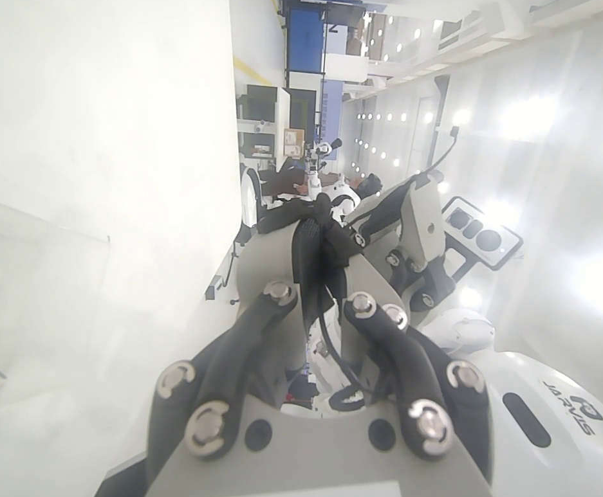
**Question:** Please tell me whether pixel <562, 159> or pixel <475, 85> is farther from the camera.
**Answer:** Pixel <475, 85>

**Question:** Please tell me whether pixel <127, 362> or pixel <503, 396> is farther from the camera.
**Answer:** Pixel <503, 396>

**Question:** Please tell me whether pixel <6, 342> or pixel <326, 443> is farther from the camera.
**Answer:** Pixel <6, 342>

